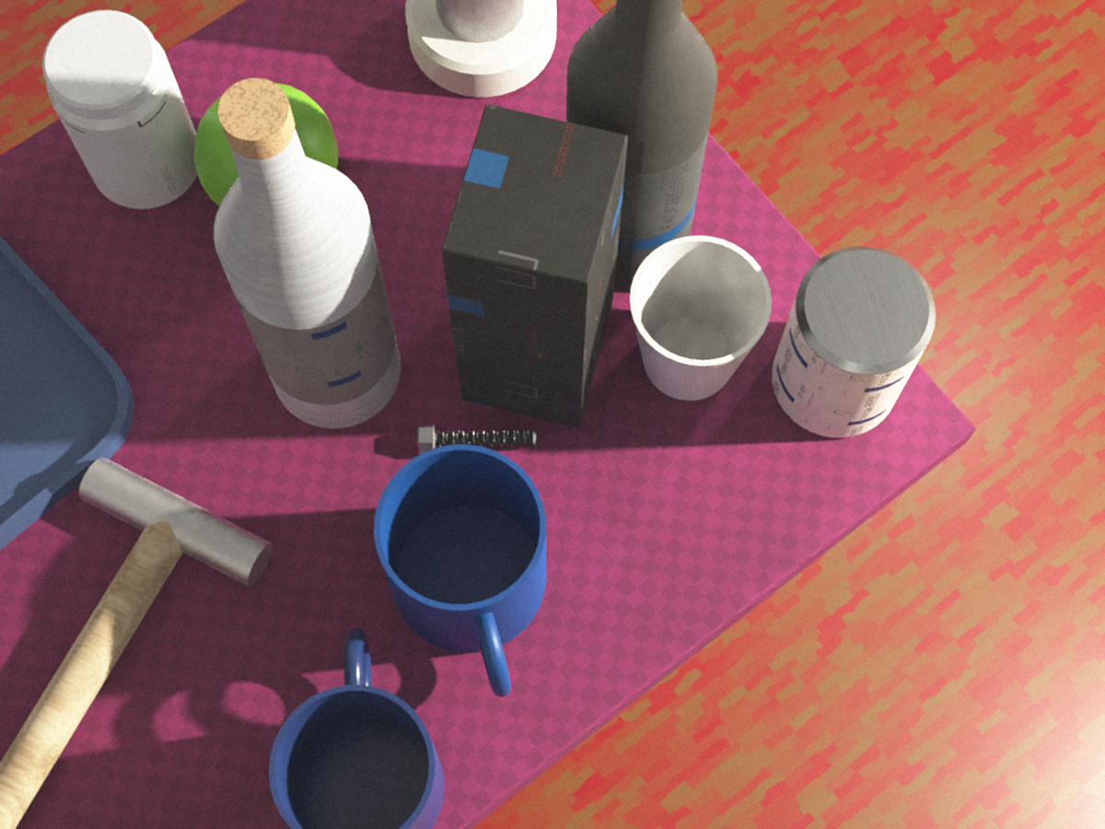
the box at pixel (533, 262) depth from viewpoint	80.1 cm.
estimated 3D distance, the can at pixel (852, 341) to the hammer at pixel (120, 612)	42.1 cm.
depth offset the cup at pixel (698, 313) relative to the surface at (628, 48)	19.7 cm.
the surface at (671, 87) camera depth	82.6 cm.
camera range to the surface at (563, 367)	90.7 cm.
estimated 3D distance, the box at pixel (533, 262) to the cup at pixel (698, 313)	22.6 cm.
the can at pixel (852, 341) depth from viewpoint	89.2 cm.
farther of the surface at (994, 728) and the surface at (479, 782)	The surface at (994, 728).
